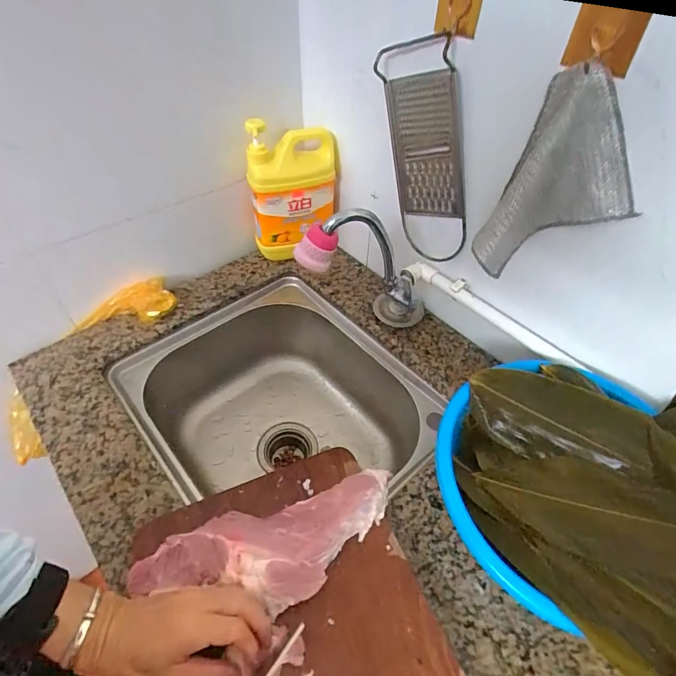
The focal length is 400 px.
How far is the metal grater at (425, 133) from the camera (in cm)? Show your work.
Edges: (410, 40), (449, 261)
Physical size ≈ 30.9 cm
Size in the image = sqrt((449 - 410)^2 + (261 - 40)^2) = 224 px
Depth = focal length * physical size / size in the image = 400 * 30.9 / 224 = 55.2 cm
